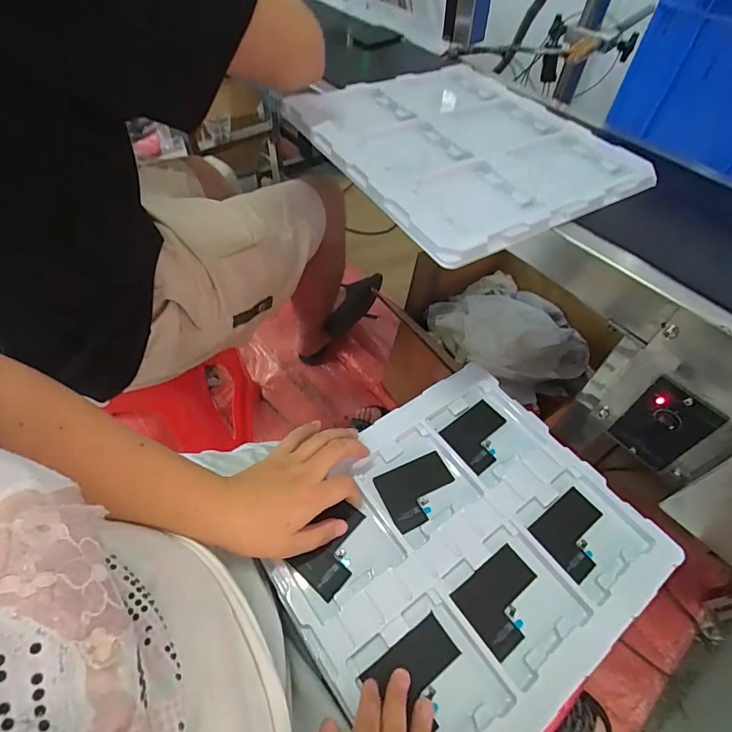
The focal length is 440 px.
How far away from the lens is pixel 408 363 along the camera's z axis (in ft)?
3.58

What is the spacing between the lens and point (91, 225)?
473 mm

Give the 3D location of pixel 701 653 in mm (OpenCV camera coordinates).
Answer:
(653, 559, 854)

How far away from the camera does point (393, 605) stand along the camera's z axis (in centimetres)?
37.3

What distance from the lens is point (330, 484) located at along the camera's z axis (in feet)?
1.26

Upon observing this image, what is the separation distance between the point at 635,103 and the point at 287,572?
77.1 cm

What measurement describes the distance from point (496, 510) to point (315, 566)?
17.9 centimetres

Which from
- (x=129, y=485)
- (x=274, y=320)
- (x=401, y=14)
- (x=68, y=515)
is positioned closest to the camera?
(x=68, y=515)

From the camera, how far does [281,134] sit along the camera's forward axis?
5.215 ft

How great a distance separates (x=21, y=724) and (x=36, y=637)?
0.081 feet

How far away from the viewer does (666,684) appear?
31.96 inches

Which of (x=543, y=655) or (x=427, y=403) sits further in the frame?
(x=427, y=403)

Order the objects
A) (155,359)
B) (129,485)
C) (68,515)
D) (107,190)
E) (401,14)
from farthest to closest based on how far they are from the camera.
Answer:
(401,14), (155,359), (107,190), (129,485), (68,515)

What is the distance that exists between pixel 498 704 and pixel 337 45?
952 mm

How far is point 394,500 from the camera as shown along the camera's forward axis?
43.3cm

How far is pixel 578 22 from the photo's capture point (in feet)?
2.42

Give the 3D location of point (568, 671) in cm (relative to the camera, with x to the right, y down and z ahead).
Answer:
(16.1, 24.3, 34.9)

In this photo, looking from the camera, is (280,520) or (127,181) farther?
(127,181)

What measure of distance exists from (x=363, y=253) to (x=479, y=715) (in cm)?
145.6

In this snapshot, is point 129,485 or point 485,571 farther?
point 485,571

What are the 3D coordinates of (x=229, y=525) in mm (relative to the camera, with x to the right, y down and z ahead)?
(-108, 126, 346)

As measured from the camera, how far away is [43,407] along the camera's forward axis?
0.937ft

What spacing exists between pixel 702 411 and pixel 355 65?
2.349 ft
